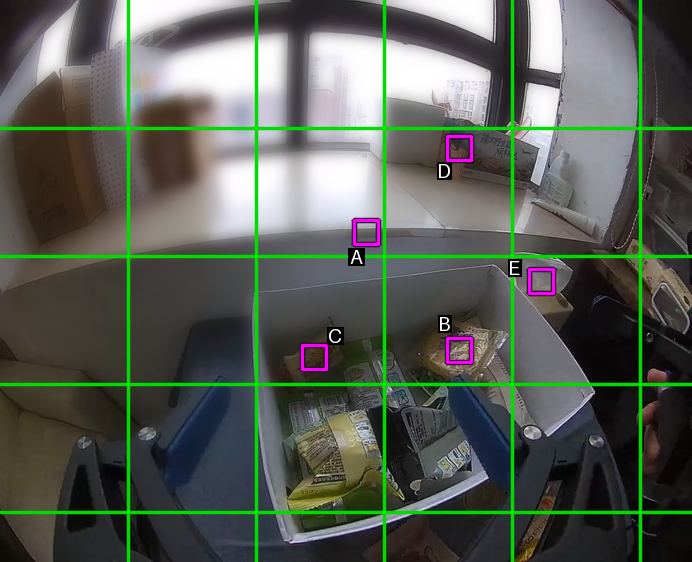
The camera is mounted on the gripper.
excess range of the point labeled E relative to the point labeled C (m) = 0.057
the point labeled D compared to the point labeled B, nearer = point labeled B
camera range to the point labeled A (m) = 0.326
